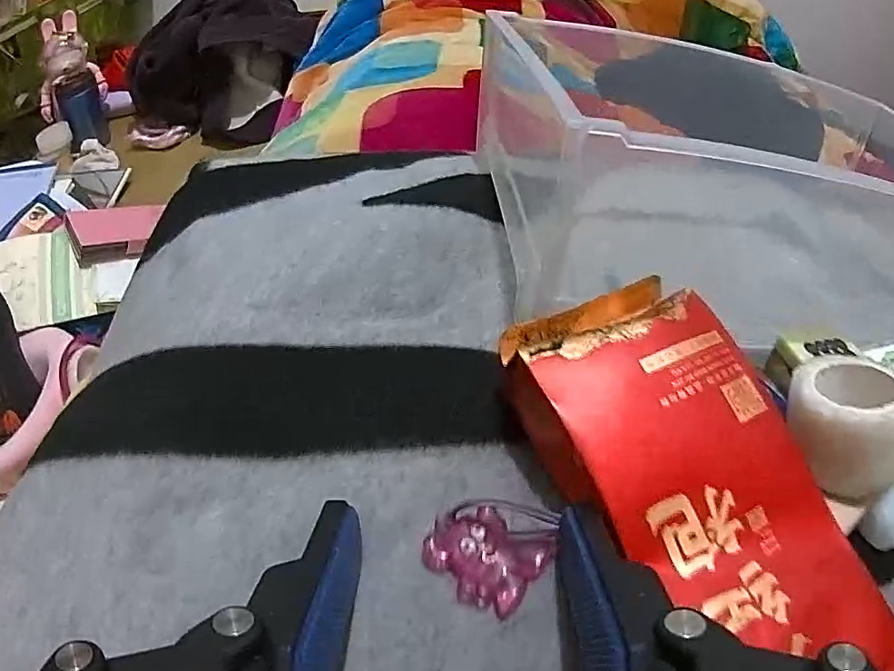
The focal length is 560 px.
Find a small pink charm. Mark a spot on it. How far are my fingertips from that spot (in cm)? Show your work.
Where the fingertips would meet: pixel (464, 522), depth ≈ 13.1 cm
Small pink charm: pixel (471, 542), depth ≈ 12.4 cm
Ahead = object depth - fingertip depth = 12.4 - 13.1 = -0.7 cm
Right of the fingertips ≈ 0.2 cm
Down from the fingertips ≈ 0.3 cm
Total distance = √(ahead² + right² + down²) = √((-0.7)² + 0.2² + 0.3²) = 0.8 cm
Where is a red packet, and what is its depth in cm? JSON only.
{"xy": [647, 415], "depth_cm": 11.8}
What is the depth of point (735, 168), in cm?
12.3
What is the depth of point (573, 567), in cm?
10.3
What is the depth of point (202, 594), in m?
0.108
